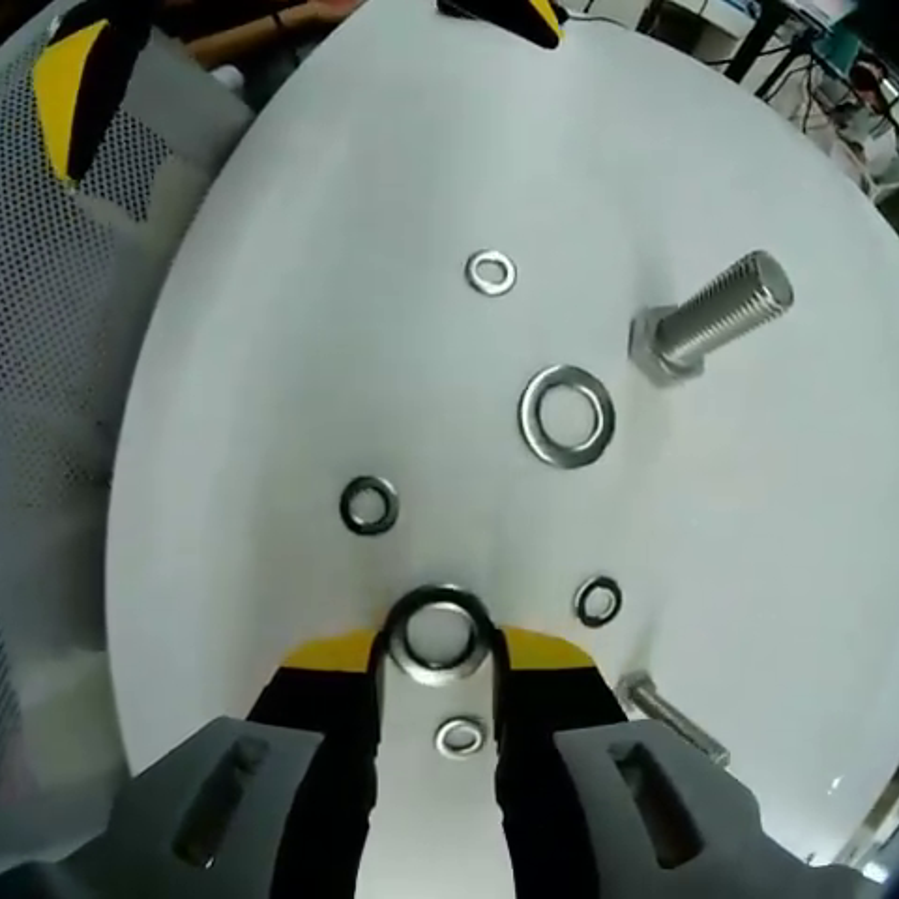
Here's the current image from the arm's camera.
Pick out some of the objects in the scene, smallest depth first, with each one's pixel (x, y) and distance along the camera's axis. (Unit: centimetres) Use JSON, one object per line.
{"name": "silver metal bolt", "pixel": [671, 345], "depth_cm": 11.4}
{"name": "silver metal bolt", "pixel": [637, 690], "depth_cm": 11.6}

